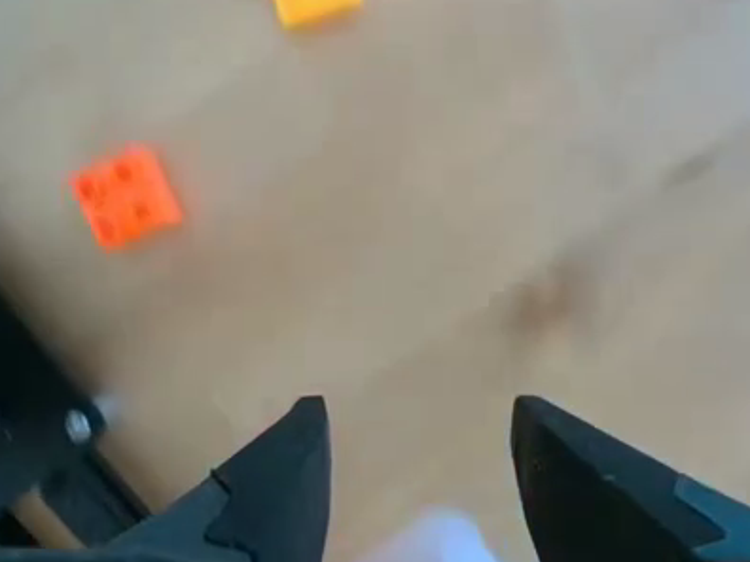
Let me know whether the red-orange block located at (122, 190) exceeds 1.8 cm in width.
A: Yes B: No
A
